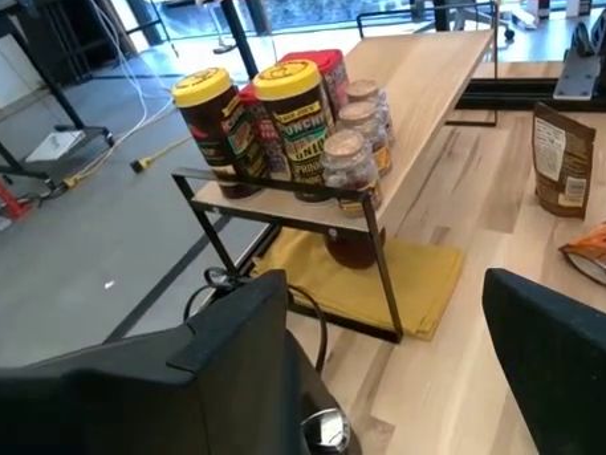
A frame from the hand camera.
Operator: By how much, and which way, is the brown packet near <560, 157> off to the side of the gripper?
(A) 21.9 cm right (B) 21.9 cm left
Robot: A
Operator: how far forward must the claw go to be level with the brown packet near <560, 157>
(A) 8.2 cm (B) 34.6 cm (C) 16.9 cm
Robot: B
